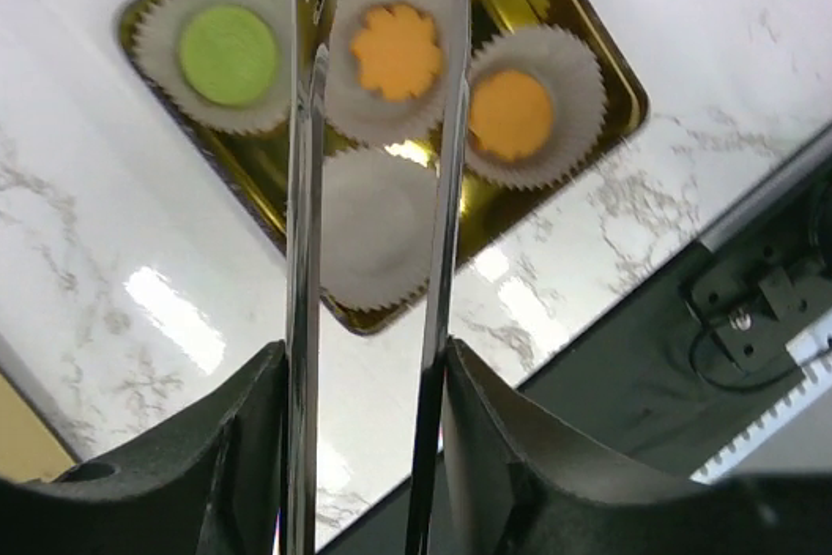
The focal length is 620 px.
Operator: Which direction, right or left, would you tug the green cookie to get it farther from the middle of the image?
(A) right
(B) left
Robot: B
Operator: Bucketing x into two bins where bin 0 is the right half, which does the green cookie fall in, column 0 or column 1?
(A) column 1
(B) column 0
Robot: A
